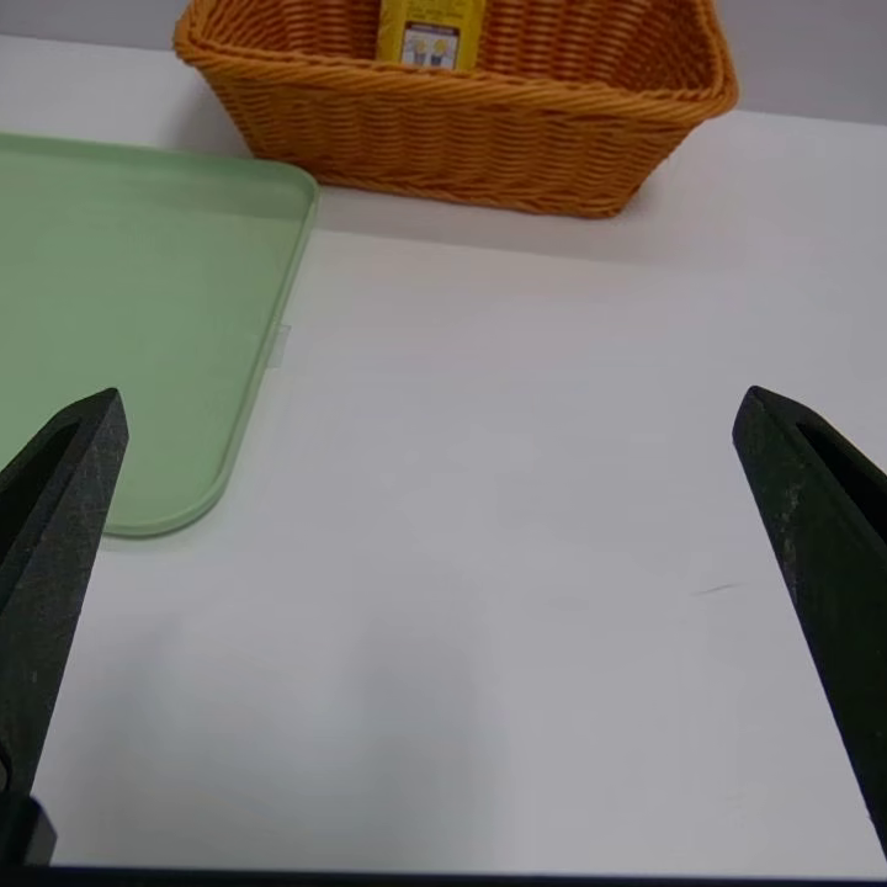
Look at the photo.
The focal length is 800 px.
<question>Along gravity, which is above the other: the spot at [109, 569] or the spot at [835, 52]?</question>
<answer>The spot at [835, 52]</answer>
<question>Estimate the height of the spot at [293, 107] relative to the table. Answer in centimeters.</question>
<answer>5.6cm</answer>
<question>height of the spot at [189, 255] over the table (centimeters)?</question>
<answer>0.0cm</answer>
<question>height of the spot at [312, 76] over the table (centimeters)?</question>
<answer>8.2cm</answer>
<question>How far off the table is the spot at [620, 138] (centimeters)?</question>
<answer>6.2cm</answer>
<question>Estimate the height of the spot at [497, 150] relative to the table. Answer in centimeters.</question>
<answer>4.2cm</answer>
